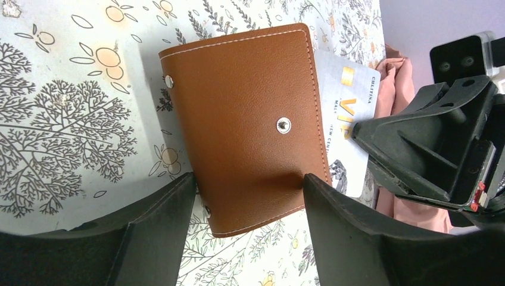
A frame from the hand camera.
What distance separates the brown card holder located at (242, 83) from the camera in inches? Roughly is fine. Number only. 5
